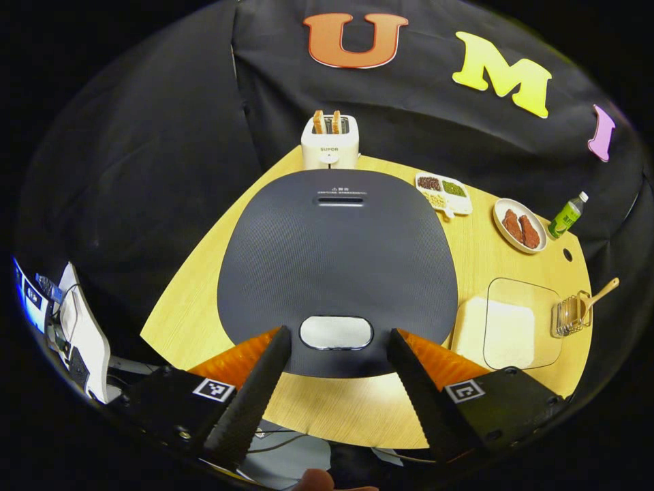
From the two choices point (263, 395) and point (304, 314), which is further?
point (304, 314)

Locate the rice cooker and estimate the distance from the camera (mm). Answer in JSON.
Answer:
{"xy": [334, 266], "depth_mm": 178}

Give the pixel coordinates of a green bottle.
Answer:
(569,215)

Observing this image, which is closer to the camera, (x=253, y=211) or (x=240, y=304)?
(x=240, y=304)

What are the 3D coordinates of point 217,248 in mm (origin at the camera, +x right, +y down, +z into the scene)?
(-225, 6, 408)

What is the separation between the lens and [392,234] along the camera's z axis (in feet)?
0.63

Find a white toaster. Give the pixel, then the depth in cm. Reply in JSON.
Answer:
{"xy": [330, 140], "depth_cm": 37.2}

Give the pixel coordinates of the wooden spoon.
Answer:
[600,294]

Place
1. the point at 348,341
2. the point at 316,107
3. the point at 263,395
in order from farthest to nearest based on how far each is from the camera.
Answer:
1. the point at 316,107
2. the point at 348,341
3. the point at 263,395

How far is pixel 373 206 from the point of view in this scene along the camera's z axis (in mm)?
209

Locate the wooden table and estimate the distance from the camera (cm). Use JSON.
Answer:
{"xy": [192, 314], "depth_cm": 31.8}

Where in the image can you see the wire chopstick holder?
(570, 316)

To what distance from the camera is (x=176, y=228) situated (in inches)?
28.31

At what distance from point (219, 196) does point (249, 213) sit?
0.73m

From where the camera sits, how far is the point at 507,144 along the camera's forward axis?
43.4 cm

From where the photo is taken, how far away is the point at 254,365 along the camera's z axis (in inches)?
3.82

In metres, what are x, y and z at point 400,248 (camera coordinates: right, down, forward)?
(0.064, 0.003, 0.184)

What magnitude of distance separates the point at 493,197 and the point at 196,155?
3.273ft

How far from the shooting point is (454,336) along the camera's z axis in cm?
27.0

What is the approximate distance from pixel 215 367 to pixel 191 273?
351mm

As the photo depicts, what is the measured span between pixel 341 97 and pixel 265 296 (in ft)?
2.21

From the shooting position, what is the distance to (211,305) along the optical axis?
0.33 meters

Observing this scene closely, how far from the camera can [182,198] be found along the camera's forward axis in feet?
2.21
